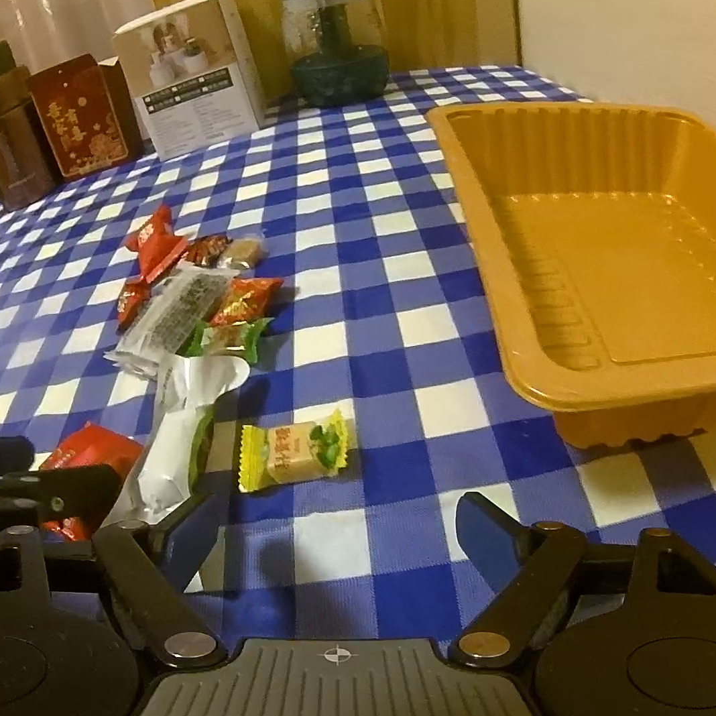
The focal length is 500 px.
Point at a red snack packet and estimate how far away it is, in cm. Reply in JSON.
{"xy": [246, 299], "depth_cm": 26.7}
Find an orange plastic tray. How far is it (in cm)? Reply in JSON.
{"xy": [664, 286], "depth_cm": 23.5}
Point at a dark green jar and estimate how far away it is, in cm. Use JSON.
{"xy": [339, 62], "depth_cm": 50.4}
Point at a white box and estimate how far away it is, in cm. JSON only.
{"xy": [187, 56], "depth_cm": 46.4}
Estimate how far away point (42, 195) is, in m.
0.573
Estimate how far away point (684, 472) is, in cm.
15.9
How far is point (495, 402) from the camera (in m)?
0.205
